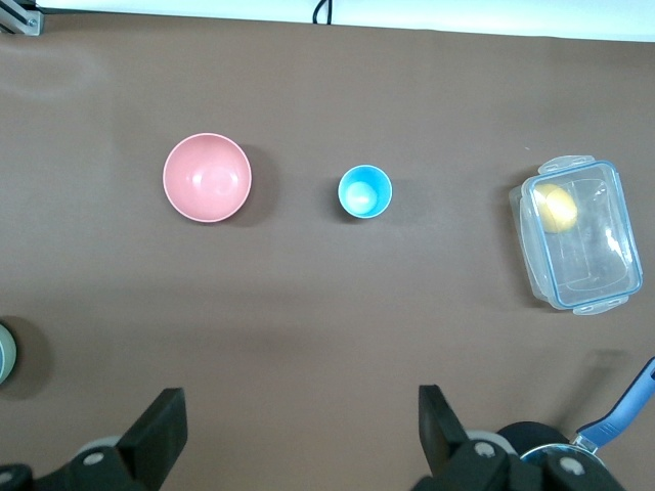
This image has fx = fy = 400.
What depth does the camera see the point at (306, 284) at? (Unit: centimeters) ~65.2 centimeters
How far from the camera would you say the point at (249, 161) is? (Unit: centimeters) ~65.2 centimeters
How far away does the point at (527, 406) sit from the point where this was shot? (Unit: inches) ~25.7 inches
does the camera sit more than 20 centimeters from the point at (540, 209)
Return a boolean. True
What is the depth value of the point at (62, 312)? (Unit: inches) ~25.8 inches
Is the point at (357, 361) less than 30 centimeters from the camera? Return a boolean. False
